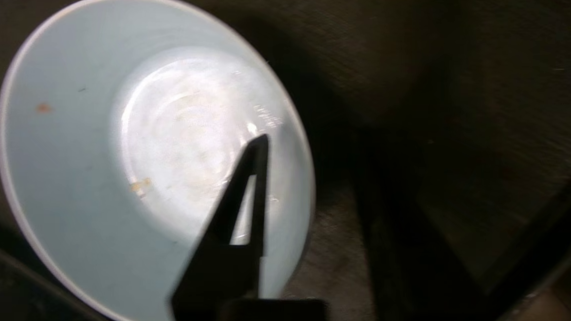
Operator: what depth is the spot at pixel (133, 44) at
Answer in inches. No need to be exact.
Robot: About 5in.
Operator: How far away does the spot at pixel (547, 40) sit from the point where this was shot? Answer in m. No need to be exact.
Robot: About 0.12m.
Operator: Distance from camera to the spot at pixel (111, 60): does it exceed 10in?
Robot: No.
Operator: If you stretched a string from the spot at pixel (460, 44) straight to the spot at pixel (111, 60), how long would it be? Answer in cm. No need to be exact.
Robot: About 14cm.
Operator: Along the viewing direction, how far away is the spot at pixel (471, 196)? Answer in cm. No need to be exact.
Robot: About 14cm.
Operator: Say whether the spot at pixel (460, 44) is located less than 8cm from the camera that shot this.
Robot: No.
